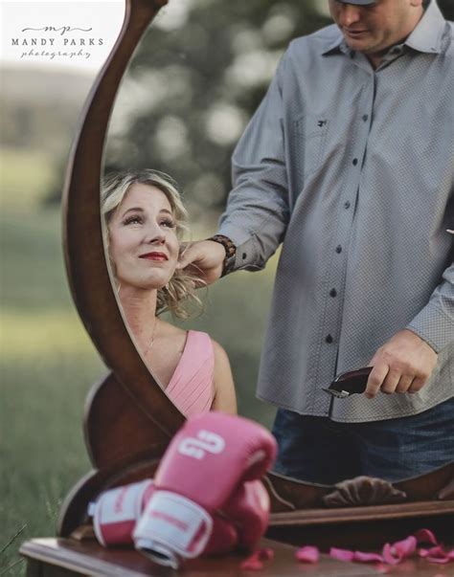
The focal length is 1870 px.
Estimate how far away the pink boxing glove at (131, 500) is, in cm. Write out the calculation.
Opposite edges: (88, 515), (229, 525)
Actual span ≈ 22.1 cm
Span in pixels = √((229 − 88)² + (525 − 515)²) = 141 px
Distance from the camera = focal length × actual span / span in pixels = 1870 × 22.1 / 141 = 293.1 cm
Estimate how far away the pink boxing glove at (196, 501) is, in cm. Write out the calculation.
Opposite edges: (236, 416), (170, 568)
Actual span ≈ 24.5 cm
Span in pixels = √((236 − 170)² + (568 − 416)²) = 166 px
Distance from the camera = focal length × actual span / span in pixels = 1870 × 24.5 / 166 = 276.0 cm
